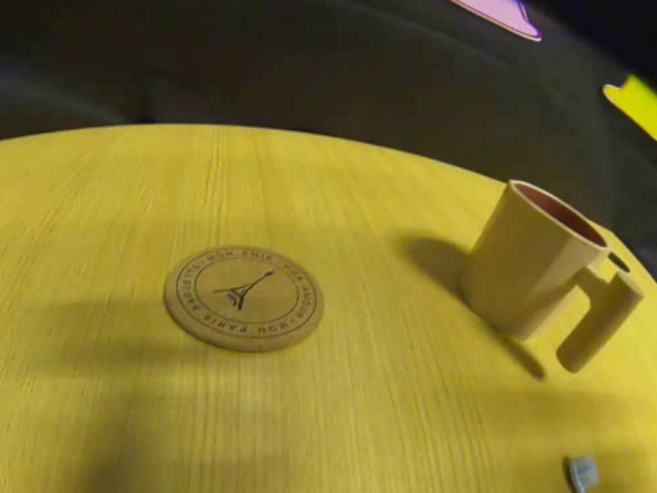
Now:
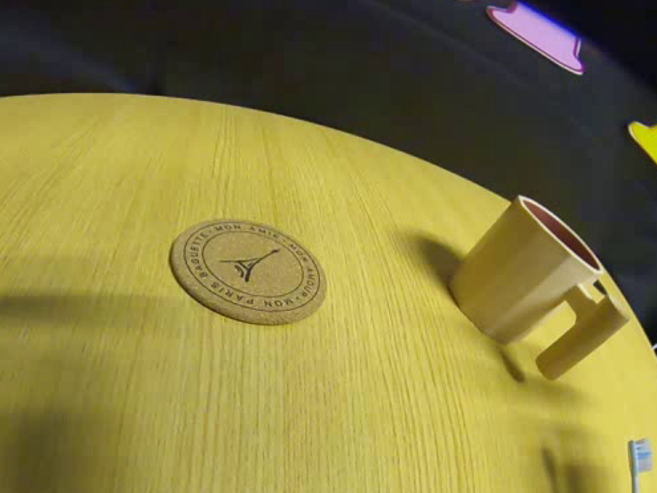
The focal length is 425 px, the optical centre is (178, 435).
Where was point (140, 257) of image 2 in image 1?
[135, 295]
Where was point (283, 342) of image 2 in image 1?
[280, 367]
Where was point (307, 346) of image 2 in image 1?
[305, 368]
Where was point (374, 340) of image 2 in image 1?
[378, 354]
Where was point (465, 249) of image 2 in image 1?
[469, 243]
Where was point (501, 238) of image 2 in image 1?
[500, 228]
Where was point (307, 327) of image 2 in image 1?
[305, 349]
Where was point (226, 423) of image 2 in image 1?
[223, 454]
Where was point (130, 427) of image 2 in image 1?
[130, 464]
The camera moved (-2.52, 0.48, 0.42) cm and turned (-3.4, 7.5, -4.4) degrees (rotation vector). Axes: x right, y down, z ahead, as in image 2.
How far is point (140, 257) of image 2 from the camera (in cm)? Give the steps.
Same point in image 1: (135, 295)
Lens distortion: too large to triangulate
Depth ≈ 21.5 cm
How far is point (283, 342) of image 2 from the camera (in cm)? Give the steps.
Same point in image 1: (280, 367)
Lens distortion: too large to triangulate
Depth ≈ 20.4 cm
